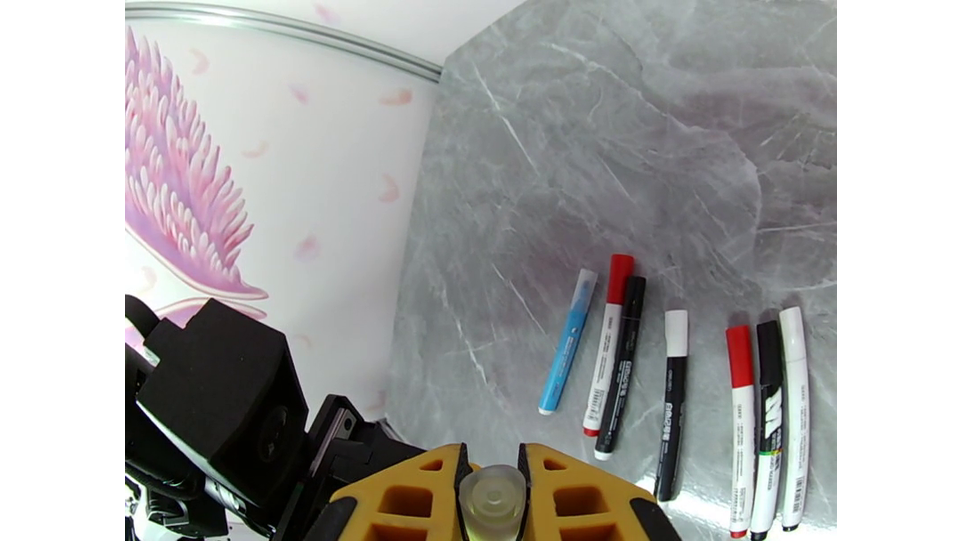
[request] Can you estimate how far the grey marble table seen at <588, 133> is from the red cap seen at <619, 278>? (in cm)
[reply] approximately 15.0 cm
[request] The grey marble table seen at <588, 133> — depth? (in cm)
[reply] approximately 33.4 cm
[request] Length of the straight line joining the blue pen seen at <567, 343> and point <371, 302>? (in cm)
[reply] approximately 46.5 cm
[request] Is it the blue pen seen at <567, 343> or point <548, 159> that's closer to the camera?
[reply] the blue pen seen at <567, 343>
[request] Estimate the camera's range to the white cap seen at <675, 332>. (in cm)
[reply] approximately 22.8 cm
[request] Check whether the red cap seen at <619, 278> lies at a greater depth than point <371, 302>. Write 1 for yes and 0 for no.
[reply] 0
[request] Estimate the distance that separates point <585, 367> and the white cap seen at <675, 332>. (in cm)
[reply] approximately 9.6 cm
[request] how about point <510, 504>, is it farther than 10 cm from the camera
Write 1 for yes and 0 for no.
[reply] 0
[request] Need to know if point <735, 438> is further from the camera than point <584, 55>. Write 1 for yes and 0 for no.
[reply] 0
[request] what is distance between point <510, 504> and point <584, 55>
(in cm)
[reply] approximately 41.0 cm
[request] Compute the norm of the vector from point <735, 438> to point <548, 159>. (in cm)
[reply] approximately 31.2 cm
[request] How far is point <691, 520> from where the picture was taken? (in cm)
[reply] approximately 19.0 cm
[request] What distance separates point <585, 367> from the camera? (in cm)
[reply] approximately 30.4 cm
